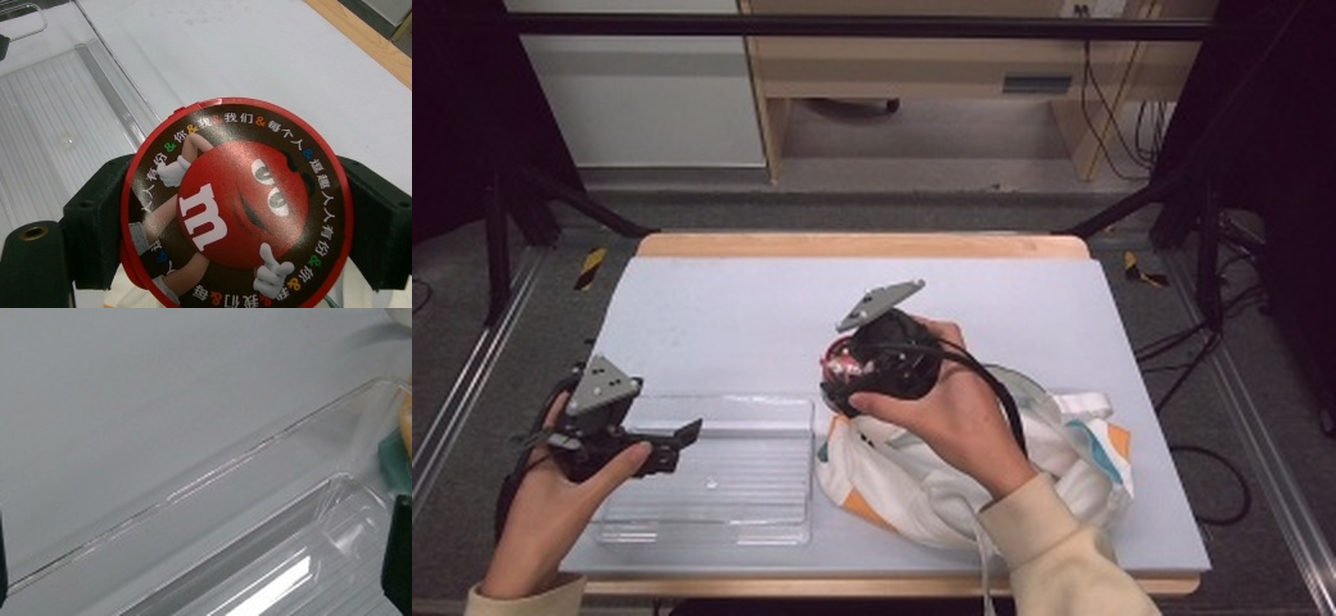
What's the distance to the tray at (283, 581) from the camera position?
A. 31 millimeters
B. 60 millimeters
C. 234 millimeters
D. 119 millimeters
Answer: C
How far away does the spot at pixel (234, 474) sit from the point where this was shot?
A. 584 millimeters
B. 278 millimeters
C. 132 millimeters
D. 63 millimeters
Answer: B
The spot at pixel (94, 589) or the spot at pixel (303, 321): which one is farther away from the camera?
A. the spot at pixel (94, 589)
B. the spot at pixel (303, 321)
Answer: B
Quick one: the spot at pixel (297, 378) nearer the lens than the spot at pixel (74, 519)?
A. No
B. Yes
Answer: A
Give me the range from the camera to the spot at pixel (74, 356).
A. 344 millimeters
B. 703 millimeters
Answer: A
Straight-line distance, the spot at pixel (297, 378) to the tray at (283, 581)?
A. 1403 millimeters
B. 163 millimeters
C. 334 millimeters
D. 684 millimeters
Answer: B
